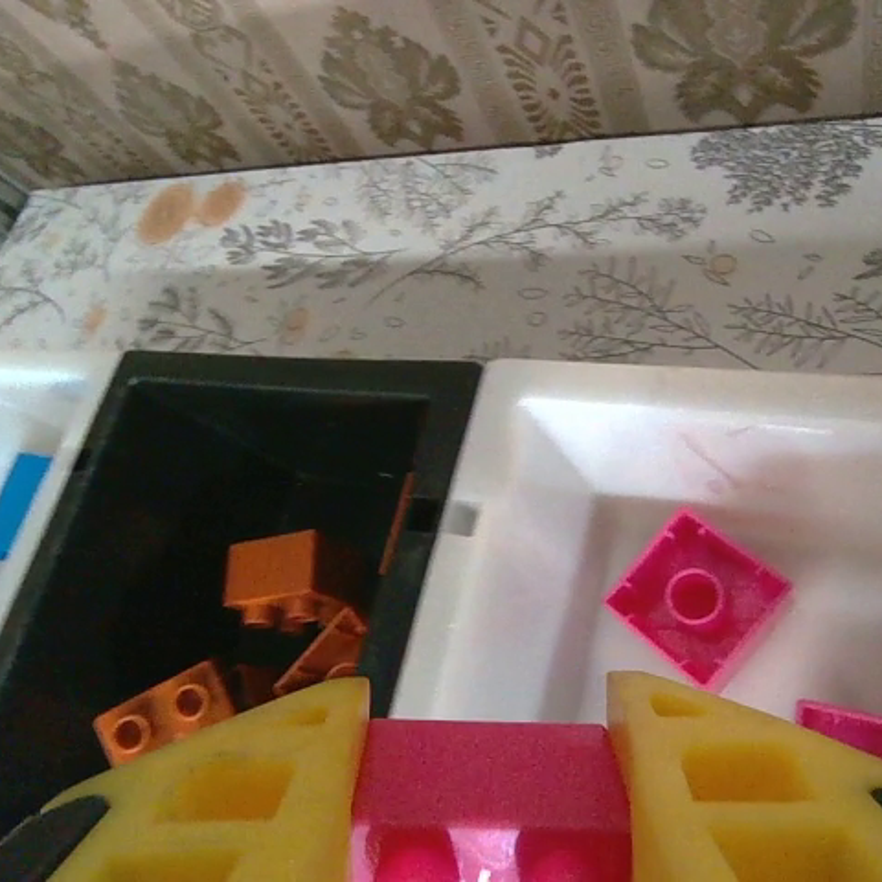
1. If both were identical tools, which would look larger to this wrist camera, the pink lego near [695, 596] or the pink brick near [458, 800]?
the pink brick
2. If this photo were mirrored horizontally, which would appear on the left, the pink brick near [458, 800] or the pink lego near [695, 596]?
the pink lego
3. If a curtain were drawn across the photo starting from the left edge, would the pink lego near [695, 596] be hidden before the centre is?
no
